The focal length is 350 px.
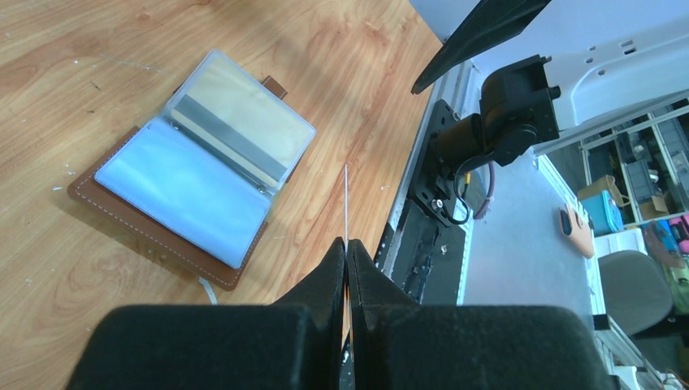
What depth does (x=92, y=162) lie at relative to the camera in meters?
0.20

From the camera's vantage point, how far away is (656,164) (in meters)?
3.83

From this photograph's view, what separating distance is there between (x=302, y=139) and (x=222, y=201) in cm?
7.8

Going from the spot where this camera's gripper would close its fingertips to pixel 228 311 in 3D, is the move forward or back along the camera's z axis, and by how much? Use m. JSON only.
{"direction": "back", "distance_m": 0.116}

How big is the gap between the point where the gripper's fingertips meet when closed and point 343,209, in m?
0.17

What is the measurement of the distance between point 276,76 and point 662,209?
4467 mm

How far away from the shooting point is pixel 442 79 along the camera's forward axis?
0.55 metres

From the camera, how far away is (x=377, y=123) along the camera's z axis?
0.40 metres

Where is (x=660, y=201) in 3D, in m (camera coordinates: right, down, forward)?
(3.145, 0.034, 3.511)

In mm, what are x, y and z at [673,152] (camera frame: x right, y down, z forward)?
(3504, -502, 3766)

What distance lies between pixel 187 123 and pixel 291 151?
7.4 centimetres

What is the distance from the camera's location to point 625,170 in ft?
13.19

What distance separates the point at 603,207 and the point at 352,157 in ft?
12.92

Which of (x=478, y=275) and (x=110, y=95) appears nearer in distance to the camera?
(x=110, y=95)

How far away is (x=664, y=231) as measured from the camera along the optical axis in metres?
3.21

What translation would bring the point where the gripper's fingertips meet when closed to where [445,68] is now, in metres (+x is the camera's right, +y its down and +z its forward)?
(0.052, -0.089, 0.039)

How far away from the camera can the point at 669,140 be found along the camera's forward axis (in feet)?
12.74

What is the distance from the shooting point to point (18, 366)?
0.15m

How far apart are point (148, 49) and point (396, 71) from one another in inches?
11.94

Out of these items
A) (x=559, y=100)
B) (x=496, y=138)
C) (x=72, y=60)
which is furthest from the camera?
(x=496, y=138)

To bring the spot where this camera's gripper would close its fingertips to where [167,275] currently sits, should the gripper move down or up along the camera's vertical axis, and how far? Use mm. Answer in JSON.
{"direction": "down", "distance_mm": 27}

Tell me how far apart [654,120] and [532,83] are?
5.22 m

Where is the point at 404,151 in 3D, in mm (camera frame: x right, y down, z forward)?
(63, -55, 414)

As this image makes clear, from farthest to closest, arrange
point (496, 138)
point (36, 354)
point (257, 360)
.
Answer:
1. point (496, 138)
2. point (36, 354)
3. point (257, 360)

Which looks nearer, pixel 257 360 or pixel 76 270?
pixel 257 360

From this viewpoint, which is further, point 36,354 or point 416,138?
point 416,138

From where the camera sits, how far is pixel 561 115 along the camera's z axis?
13.20 inches
